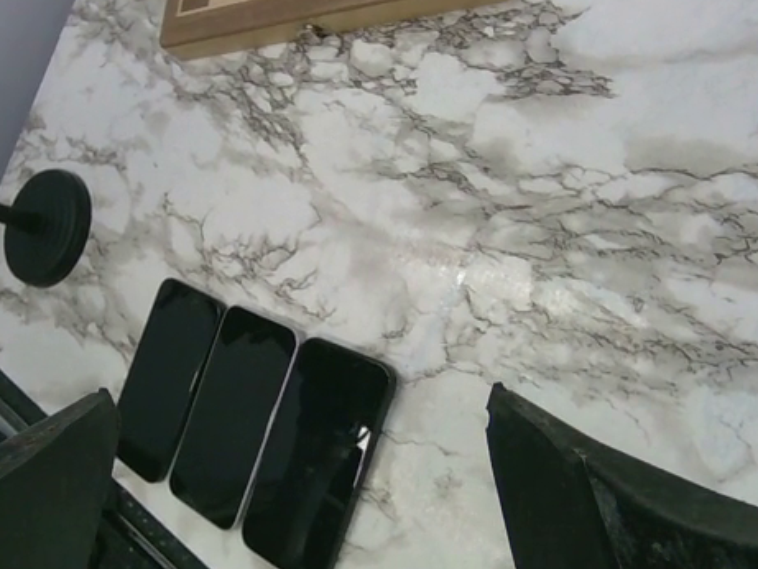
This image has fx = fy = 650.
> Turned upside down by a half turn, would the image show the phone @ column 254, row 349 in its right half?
Yes
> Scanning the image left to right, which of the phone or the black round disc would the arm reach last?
The phone
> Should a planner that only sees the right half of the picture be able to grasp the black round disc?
No
